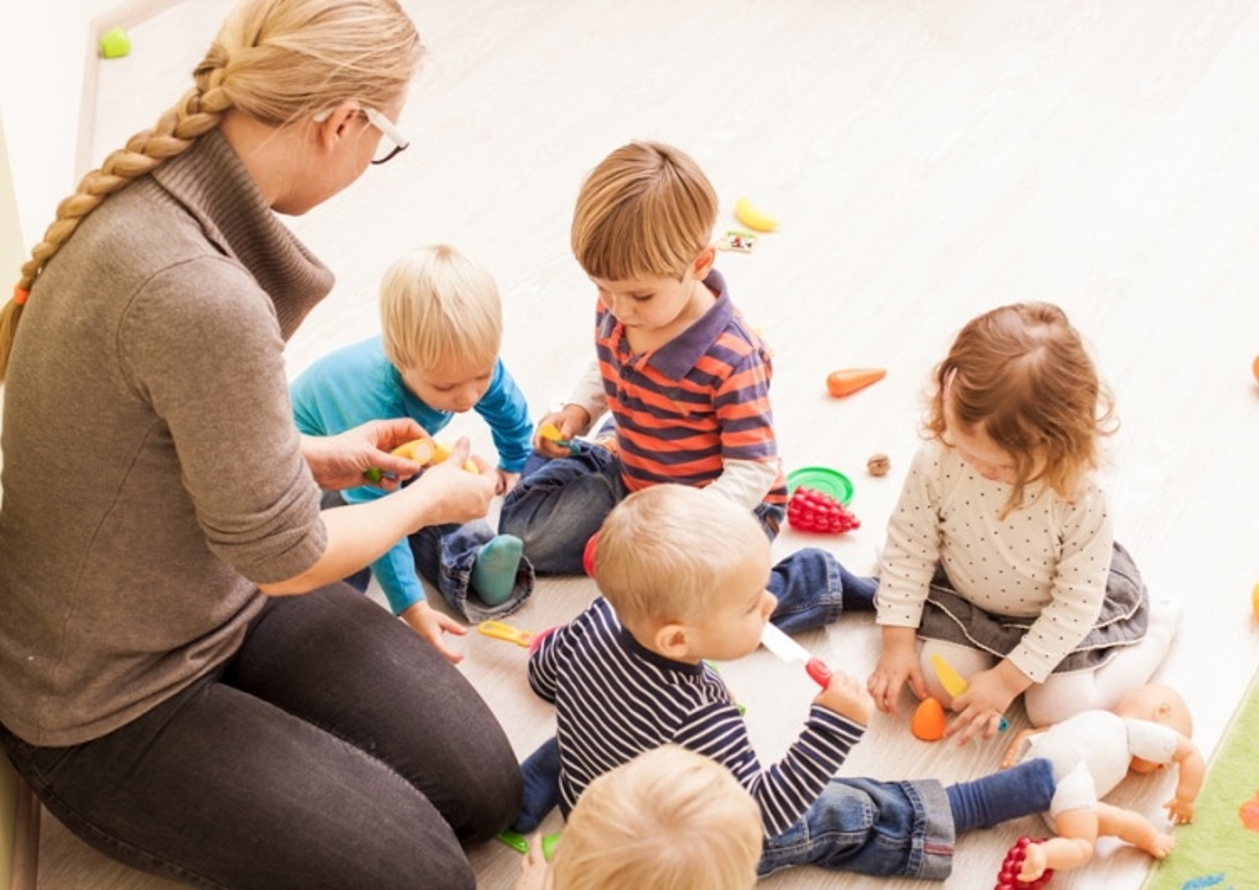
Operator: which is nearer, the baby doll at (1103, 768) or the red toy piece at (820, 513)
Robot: It looks like the baby doll is nearer.
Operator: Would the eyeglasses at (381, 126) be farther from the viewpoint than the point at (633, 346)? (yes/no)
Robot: no
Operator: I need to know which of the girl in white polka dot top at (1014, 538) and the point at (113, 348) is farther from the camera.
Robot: Looks like the girl in white polka dot top at (1014, 538).
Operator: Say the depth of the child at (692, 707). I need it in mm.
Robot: 2378 mm from the camera.
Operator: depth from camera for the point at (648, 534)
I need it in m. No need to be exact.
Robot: Looks like 2.31 m.
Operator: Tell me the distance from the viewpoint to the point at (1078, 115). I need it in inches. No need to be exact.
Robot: About 150 in.
